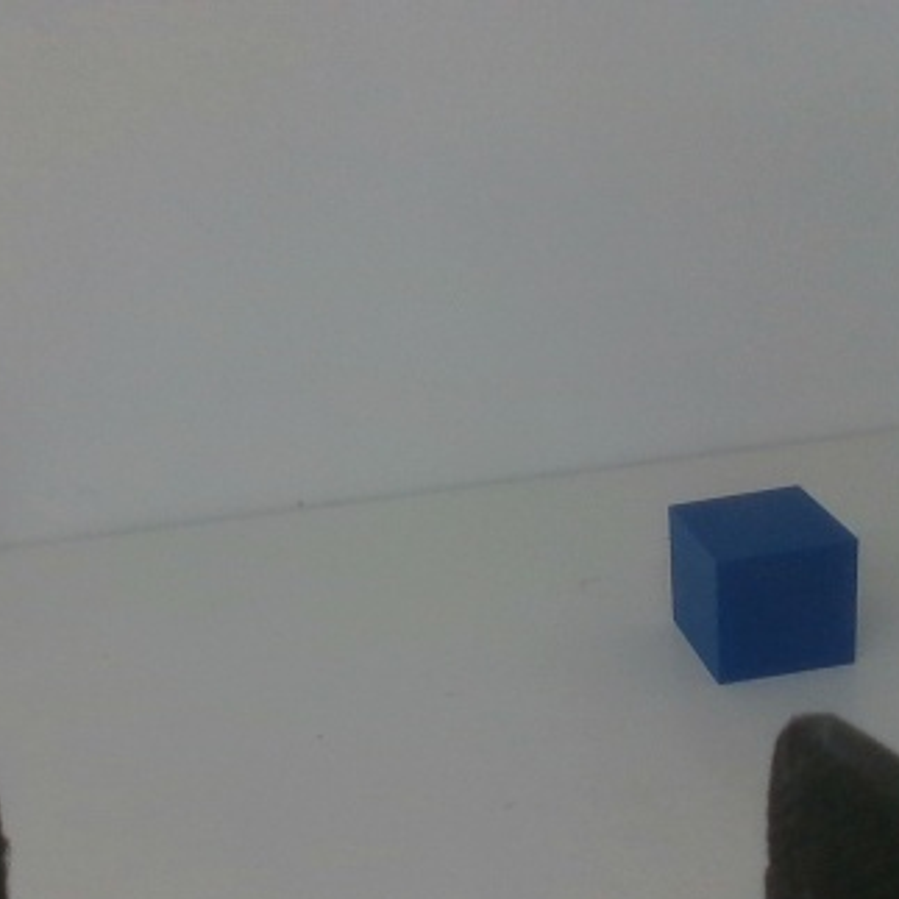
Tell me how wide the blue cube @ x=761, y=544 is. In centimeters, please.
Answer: 6.3 cm
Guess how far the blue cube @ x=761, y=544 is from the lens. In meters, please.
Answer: 0.428 m
